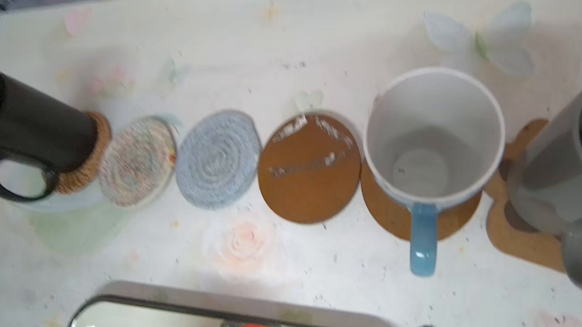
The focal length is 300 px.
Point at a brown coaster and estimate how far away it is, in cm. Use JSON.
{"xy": [310, 155], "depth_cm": 31.0}
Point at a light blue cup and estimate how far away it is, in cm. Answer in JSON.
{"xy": [430, 118], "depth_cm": 23.4}
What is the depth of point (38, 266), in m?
0.369
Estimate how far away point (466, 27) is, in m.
0.321
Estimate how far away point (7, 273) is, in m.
0.378
